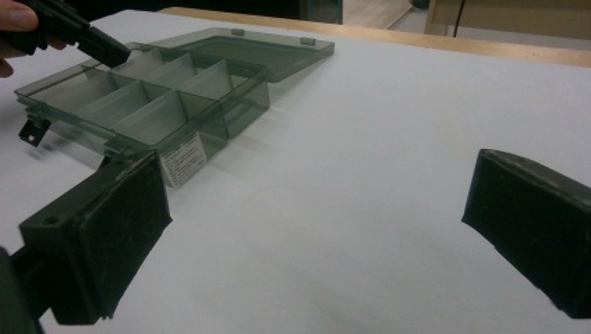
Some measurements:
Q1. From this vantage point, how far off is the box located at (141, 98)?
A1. About 27.6 cm

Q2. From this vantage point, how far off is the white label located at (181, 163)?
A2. About 21.9 cm

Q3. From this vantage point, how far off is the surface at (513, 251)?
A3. About 7.5 cm

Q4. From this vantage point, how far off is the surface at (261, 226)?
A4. About 19.4 cm

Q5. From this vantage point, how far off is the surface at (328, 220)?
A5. About 19.3 cm

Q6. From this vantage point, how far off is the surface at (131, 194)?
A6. About 7.3 cm

